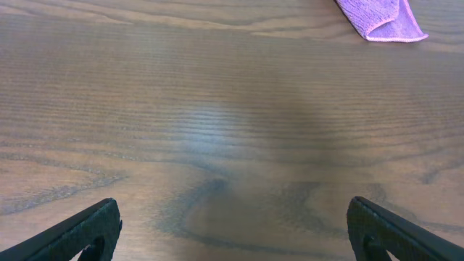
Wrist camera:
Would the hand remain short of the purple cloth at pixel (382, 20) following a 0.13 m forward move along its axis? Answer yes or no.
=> Yes.
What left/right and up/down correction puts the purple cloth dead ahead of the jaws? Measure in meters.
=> 0.193 m right / 0.074 m up.
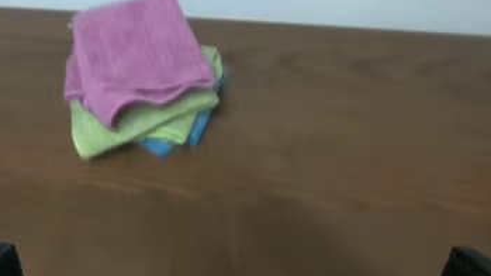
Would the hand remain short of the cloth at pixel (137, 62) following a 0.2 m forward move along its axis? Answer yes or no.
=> Yes.
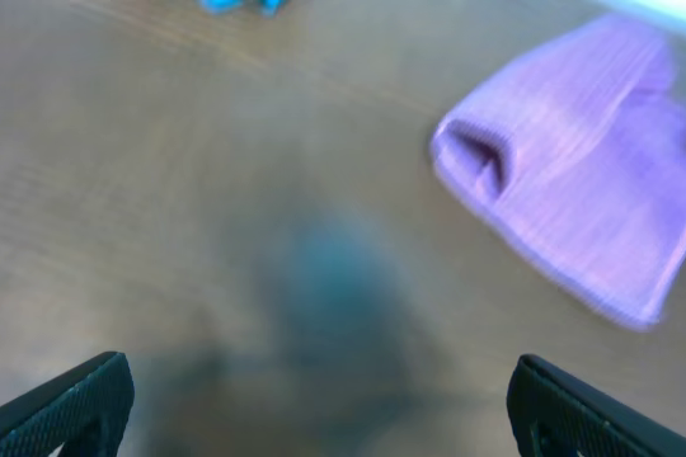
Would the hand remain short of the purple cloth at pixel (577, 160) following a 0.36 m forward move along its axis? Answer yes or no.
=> No.
